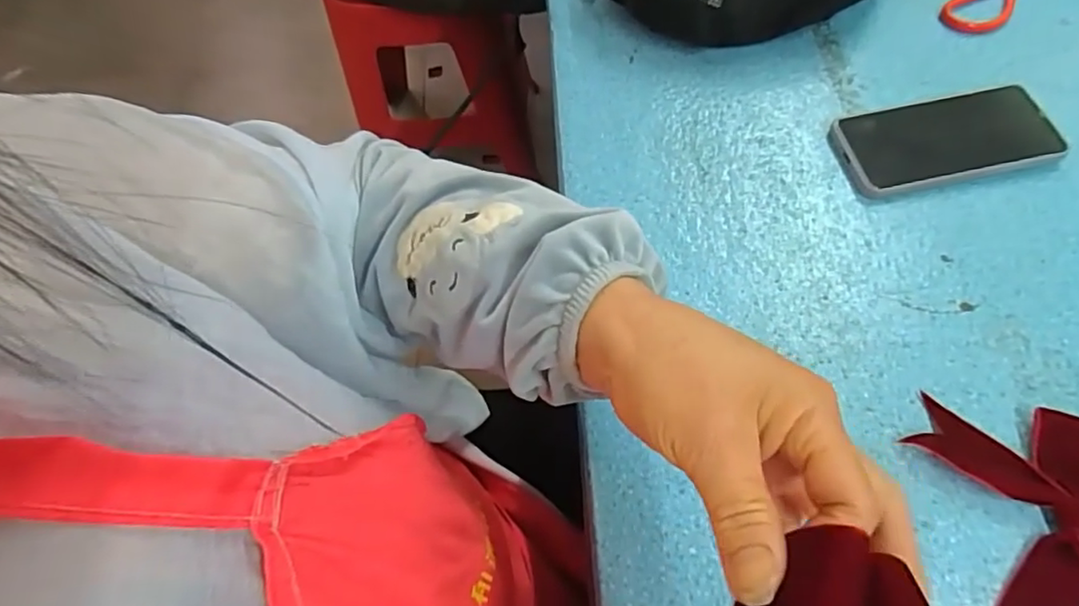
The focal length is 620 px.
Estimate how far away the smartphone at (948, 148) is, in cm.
49.1
